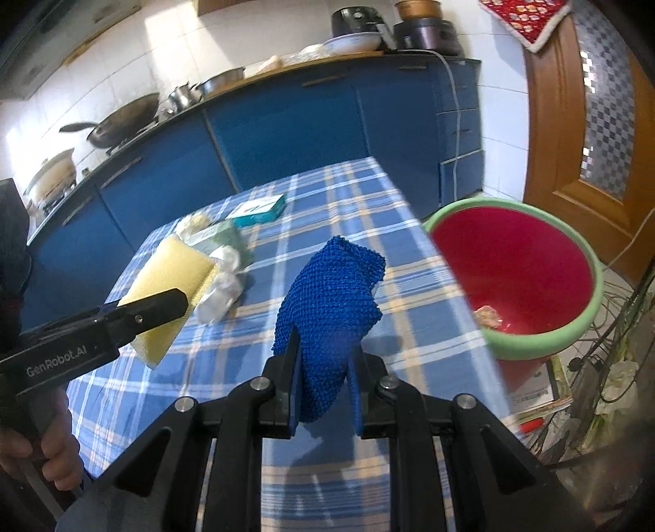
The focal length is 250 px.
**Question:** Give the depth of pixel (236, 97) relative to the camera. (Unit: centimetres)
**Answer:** 52.9 cm or so.

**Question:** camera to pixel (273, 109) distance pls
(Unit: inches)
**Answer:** That's 23.5 in.

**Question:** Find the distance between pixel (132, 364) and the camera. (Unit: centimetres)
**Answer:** Roughly 21.7 cm.

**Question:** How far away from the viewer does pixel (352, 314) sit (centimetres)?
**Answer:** 9.7 cm.

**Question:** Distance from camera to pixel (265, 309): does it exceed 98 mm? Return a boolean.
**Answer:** True

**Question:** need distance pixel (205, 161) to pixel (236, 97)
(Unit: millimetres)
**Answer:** Around 199 mm.

